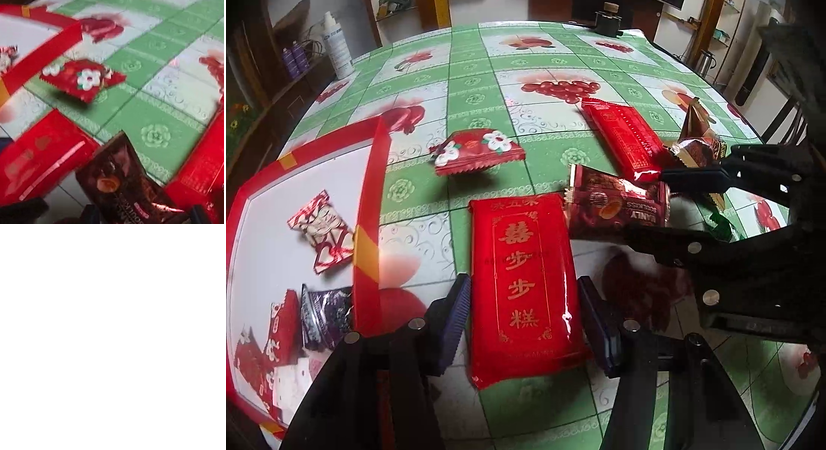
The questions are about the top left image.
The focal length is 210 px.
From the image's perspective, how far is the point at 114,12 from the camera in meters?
0.311

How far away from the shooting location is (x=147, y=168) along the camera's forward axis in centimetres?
14.4

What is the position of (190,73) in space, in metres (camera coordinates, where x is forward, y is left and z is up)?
(0.202, -0.077, 0.041)

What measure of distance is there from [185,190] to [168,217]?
22 mm

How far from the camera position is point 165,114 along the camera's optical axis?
17.2 cm

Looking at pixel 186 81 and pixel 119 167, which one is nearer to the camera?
pixel 119 167

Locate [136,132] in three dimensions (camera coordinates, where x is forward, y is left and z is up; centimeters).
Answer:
(16.5, -1.9, -1.6)

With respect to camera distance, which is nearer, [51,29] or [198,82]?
[198,82]

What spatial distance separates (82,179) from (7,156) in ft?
0.210

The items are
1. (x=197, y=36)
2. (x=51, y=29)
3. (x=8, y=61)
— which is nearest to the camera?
(x=8, y=61)

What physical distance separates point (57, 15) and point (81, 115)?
168mm

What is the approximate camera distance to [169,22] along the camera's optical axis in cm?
27.8

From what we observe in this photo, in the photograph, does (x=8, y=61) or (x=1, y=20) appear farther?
(x=1, y=20)

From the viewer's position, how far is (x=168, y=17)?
28.9cm

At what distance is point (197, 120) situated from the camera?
0.541 ft

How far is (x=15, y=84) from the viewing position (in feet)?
0.699

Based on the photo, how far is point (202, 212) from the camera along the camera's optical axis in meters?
0.092

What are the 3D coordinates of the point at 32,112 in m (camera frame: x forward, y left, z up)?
(0.195, 0.076, 0.002)

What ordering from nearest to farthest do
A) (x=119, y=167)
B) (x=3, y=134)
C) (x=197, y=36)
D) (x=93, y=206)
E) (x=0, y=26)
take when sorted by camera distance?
1. (x=93, y=206)
2. (x=119, y=167)
3. (x=3, y=134)
4. (x=197, y=36)
5. (x=0, y=26)

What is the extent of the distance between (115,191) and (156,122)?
0.232ft

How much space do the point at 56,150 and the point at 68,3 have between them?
1.072ft

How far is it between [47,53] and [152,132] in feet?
0.495

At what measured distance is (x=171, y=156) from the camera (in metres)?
0.147
